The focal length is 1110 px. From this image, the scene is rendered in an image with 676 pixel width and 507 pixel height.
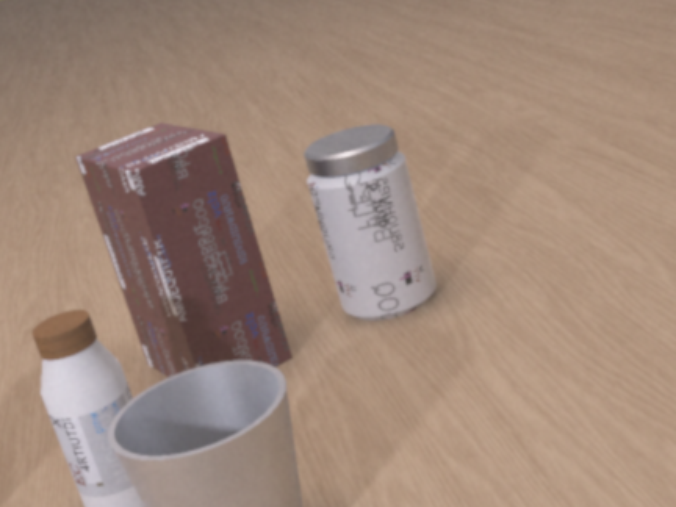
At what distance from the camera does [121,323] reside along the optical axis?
2.747ft

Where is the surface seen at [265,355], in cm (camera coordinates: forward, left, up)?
(69.3, 4.6, -6.4)

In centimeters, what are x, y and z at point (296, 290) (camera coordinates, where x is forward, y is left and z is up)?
(80.9, 3.0, -2.7)

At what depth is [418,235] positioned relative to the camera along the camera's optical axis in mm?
715

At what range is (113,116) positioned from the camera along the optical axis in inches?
63.05

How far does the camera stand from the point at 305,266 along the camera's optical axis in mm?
848

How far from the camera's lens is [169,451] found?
520 mm

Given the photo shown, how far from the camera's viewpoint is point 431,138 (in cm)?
108.2

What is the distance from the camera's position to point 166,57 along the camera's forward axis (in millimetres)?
1992

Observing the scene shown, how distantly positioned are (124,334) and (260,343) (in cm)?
16.6

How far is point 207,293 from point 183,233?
4.0 cm

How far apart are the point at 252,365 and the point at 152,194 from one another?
6.38 inches

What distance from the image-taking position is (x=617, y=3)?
4.692 feet

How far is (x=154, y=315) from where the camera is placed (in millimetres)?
696

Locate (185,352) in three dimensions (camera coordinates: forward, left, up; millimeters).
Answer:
(673, 93, -60)
